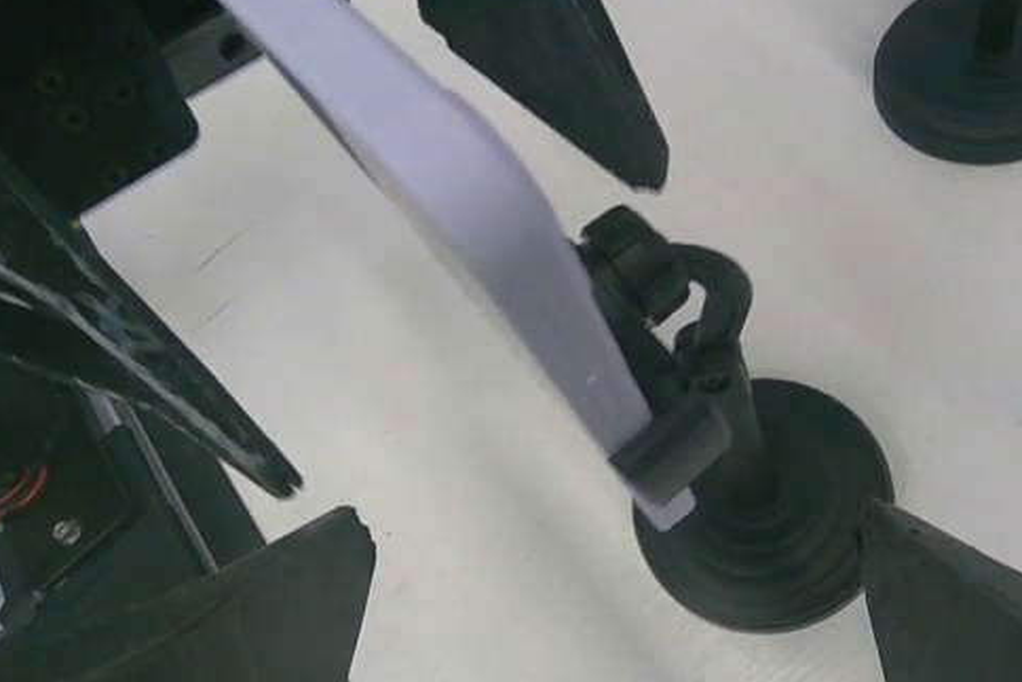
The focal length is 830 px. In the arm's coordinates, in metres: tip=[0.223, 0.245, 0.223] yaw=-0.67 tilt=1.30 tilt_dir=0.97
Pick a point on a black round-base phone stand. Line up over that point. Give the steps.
Black round-base phone stand: at (997, 64)
Spot straight below the gripper: (754, 667)
Gap right in the image ≈ 0.139 m
Gap up in the image ≈ 0.276 m
Image right, in the arm's axes = (cos(yaw), sin(yaw)) = (cos(-0.67), sin(-0.67)) = (0.784, -0.621)
Image up, in the arm's axes = (-sin(yaw), cos(yaw)) = (0.621, 0.784)
Move = gap right × image right + gap up × image up = 0.139 × (0.784, -0.621) + 0.276 × (0.621, 0.784) = (0.280, 0.130) m
New position = tip + move = (0.223, 0.245) + (0.280, 0.130) = (0.503, 0.375) m
Length of the move = √(0.280² + 0.130²) = 0.309 m
Lined up before the move (within 0.02 m)? 0.309 ≥ 0.02, so no
